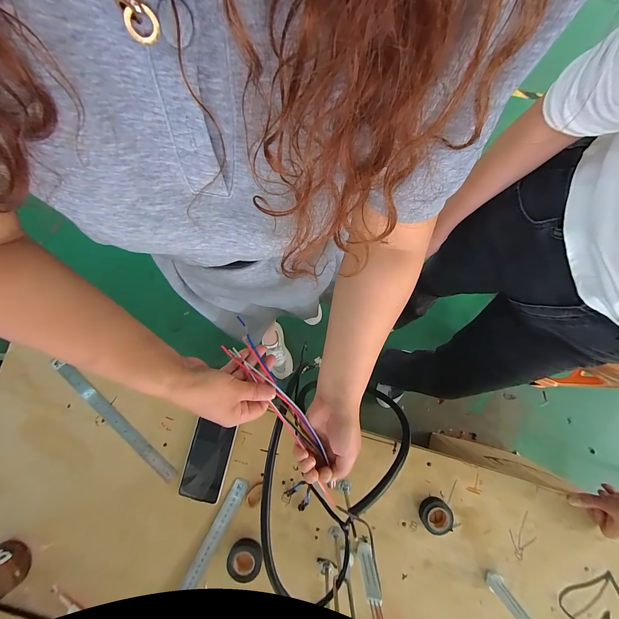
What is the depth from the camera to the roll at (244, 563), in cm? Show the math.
Edge pixels: (245, 537), (245, 583)
Actual size across the view ≈ 7.9 cm
Apparent size = 583 - 537 = 46 px
Focal length ≈ 280 px
Distance from the camera = focal length × actual size / apparent size = 280 × 7.9 / 46 = 48.1 cm
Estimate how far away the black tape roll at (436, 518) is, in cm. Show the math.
Edge pixels: (436, 496), (436, 535)
Actual size across the view ≈ 6.9 cm
Apparent size = 535 - 496 = 39 px
Distance from the camera = focal length × actual size / apparent size = 280 × 6.9 / 39 = 49.5 cm
